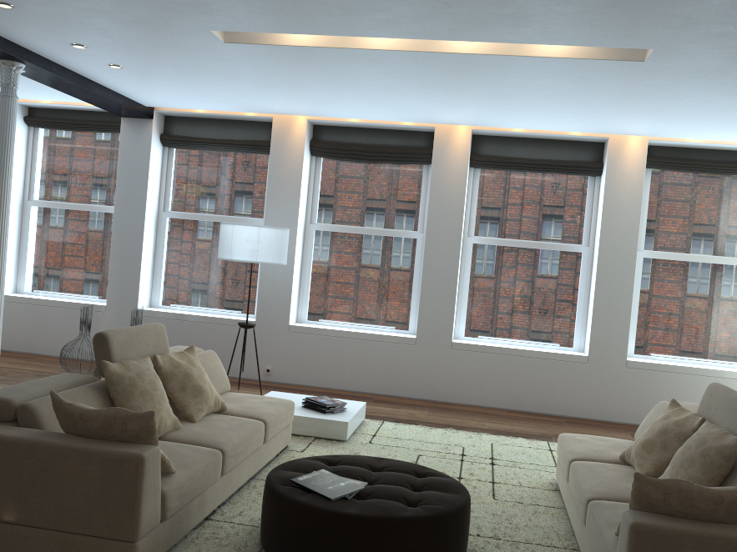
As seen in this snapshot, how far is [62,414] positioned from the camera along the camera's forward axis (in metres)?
3.27

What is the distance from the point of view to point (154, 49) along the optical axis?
19.3 ft

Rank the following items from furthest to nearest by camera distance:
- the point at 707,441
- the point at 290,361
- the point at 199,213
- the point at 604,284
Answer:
the point at 199,213 → the point at 290,361 → the point at 604,284 → the point at 707,441

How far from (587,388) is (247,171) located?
4.59m

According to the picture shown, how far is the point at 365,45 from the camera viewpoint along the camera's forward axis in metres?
5.33

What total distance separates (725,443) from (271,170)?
5.95m

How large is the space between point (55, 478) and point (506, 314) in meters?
5.94

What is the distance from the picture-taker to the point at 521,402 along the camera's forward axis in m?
7.98

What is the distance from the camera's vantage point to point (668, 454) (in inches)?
163

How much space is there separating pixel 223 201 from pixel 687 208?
17.3 ft

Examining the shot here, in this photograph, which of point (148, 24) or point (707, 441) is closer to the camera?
point (707, 441)

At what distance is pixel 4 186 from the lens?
20.7 ft

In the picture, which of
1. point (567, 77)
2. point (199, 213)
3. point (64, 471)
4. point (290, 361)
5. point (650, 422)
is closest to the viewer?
point (64, 471)

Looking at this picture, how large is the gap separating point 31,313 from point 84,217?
4.31 ft

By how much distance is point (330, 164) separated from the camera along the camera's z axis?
8.66m

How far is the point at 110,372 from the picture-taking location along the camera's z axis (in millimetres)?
3976

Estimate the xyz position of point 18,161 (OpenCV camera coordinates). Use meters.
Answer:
(-4.29, -1.41, 9.08)

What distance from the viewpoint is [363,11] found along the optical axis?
4.52 metres

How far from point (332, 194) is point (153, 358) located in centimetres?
443

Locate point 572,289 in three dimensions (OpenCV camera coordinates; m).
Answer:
(2.26, 0.15, 8.21)

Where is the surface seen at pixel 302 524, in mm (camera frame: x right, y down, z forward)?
(-298, 1123, 3347)

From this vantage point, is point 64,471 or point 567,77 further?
point 567,77

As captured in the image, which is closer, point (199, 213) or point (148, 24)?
point (148, 24)
